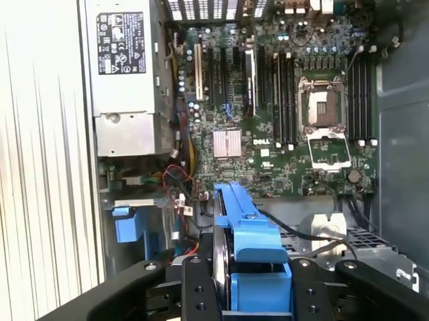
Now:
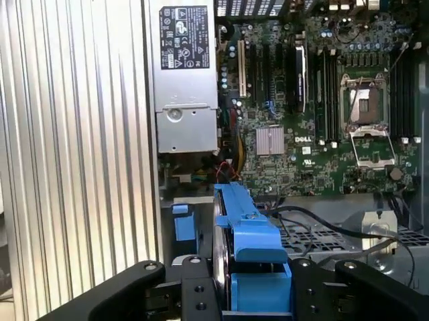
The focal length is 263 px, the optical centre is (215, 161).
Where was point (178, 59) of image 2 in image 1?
[115, 64]
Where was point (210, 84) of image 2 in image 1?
[148, 89]
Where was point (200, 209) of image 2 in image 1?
[144, 211]
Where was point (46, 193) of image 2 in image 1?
[9, 195]
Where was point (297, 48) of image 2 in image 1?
[246, 52]
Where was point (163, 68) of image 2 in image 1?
[100, 73]
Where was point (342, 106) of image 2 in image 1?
[300, 109]
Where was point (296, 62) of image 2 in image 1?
[246, 66]
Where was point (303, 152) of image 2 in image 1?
[262, 155]
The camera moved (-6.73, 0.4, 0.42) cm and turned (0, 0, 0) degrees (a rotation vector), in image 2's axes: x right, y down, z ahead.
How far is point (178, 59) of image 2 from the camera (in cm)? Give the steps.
In image 1: (115, 64)
Lens distortion: small
With the camera's turn undone = (115, 64) rotated by (0, 0, 0) degrees = (115, 64)
Shift in x = 115 - 178 = -63 px
Pixels from centre = 115 - 215 = -100 px
Depth = (focal length * move right - pixels from centre * move ahead) / shift = (263 * (-6.73) - (-100) * 0.42) / (-63) = (-1769.99 - (-42)) / (-63) = -1727.99 / (-63) = 27.4 cm
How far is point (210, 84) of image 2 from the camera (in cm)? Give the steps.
In image 1: (148, 89)
Lens distortion: small
With the camera's turn undone = (148, 89) rotated by (0, 0, 0) degrees = (148, 89)
Shift in x = 148 - 210 = -62 px
Pixels from centre = 148 - 215 = -67 px
Depth = (focal length * move right - pixels from centre * move ahead) / shift = (263 * (-6.73) - (-67) * 0.42) / (-62) = (-1769.99 - (-28.14)) / (-62) = -1741.85 / (-62) = 28.1 cm
